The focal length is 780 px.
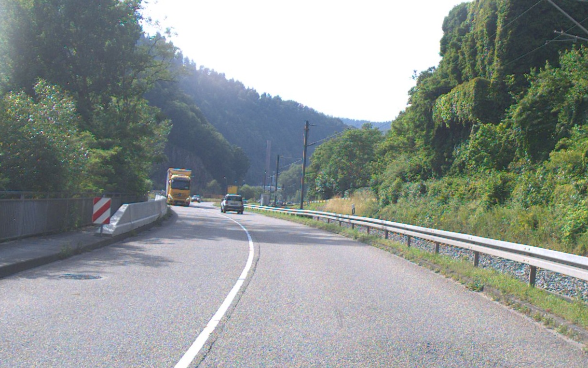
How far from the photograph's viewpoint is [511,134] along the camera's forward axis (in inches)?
1580

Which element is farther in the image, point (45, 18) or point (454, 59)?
point (454, 59)

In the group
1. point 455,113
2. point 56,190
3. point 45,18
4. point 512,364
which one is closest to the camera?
point 512,364

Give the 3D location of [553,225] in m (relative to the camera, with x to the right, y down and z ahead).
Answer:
(9.34, 1.42, 27.37)

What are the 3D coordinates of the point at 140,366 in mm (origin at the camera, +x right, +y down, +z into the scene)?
(-1383, 1573, 7156)

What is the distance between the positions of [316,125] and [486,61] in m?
18.1

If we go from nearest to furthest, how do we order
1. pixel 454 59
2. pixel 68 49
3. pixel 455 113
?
pixel 68 49
pixel 455 113
pixel 454 59

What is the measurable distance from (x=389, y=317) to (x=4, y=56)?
36.7 metres

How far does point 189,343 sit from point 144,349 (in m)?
0.46

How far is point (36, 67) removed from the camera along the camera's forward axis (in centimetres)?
3926

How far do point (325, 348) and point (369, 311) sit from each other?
2.90 m

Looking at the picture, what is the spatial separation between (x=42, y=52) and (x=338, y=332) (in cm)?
3532

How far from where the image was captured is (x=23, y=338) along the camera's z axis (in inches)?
335

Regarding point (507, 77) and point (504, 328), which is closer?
point (504, 328)

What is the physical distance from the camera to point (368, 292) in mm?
12897

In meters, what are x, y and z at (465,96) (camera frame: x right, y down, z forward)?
(11.35, -5.48, 50.86)

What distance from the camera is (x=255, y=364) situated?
7.25 metres

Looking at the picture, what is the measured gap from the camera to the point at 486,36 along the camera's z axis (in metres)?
51.3

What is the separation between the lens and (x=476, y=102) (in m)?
49.3

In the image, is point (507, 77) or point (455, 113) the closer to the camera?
point (507, 77)

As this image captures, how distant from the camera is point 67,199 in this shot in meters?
24.8

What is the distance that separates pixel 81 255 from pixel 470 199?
83.7ft

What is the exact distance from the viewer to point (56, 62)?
4004 cm
